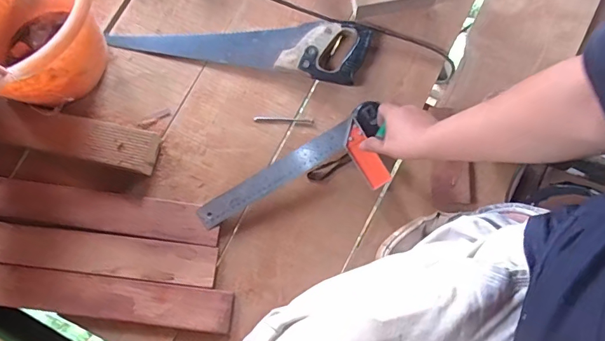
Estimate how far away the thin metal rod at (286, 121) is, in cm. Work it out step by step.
Endpoints: (253, 119), (313, 121)
Actual size ≈ 10.7 cm
Size in the image = √((313 - 253)² + (121 - 119)²) = 60 px
Focal length ≈ 420 px
Depth = focal length · actual size / size in the image = 420 · 10.7 / 60 = 74.9 cm
